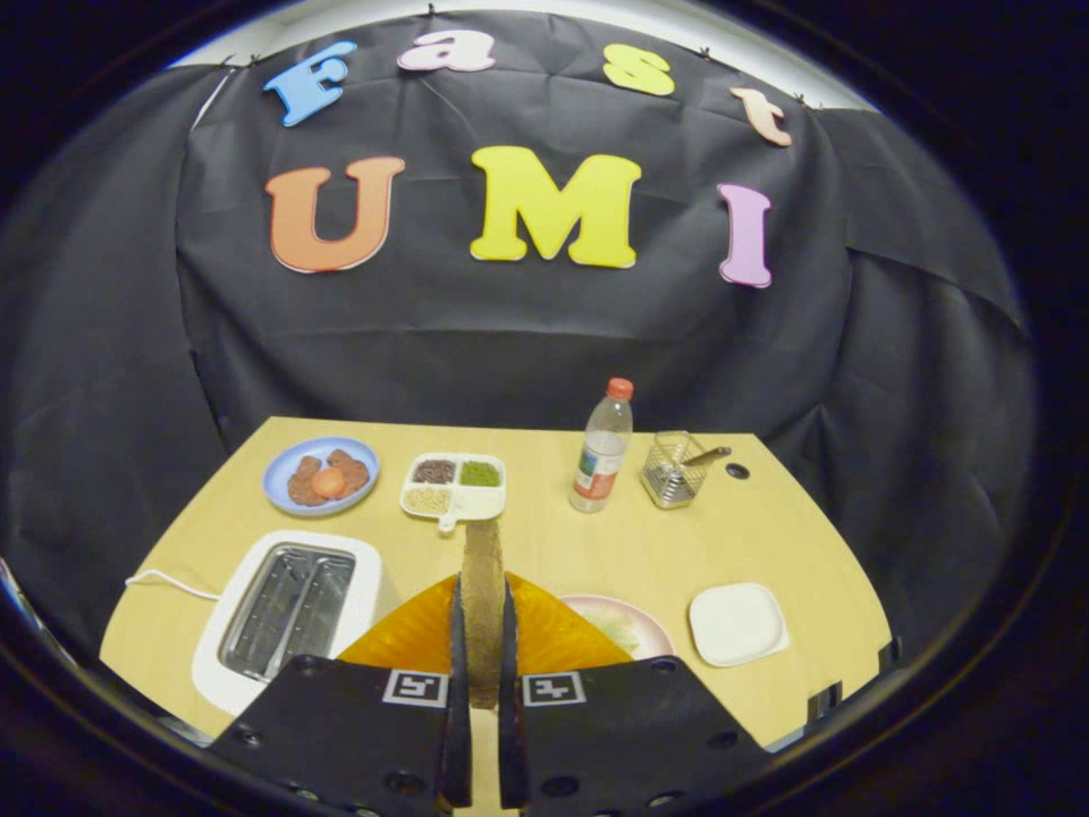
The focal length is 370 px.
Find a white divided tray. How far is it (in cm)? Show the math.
Location: (453, 488)
Endpoints: (402, 493), (506, 493)
Span in pixels = 506 - 402 = 104 px
Real span ~ 16.3 cm
Depth = focal length * real span / span in pixels = 370 * 16.3 / 104 = 58.0 cm
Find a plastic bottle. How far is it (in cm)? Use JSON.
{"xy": [602, 447], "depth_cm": 47.4}
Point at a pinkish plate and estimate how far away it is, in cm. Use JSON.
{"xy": [651, 629], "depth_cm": 30.9}
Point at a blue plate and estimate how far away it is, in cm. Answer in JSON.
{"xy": [322, 477], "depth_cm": 53.7}
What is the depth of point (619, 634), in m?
0.312
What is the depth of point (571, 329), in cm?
77.7
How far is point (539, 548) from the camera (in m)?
0.467
